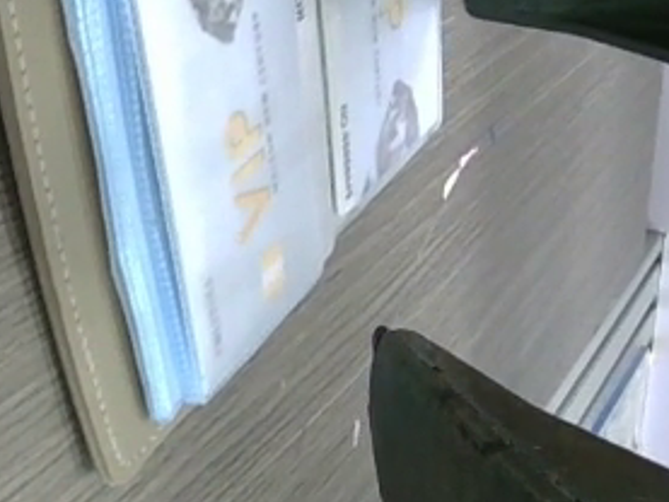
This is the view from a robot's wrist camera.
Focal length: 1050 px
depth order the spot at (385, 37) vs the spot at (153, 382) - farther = spot at (385, 37)
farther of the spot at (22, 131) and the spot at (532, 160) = spot at (532, 160)
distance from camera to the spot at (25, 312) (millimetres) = 171
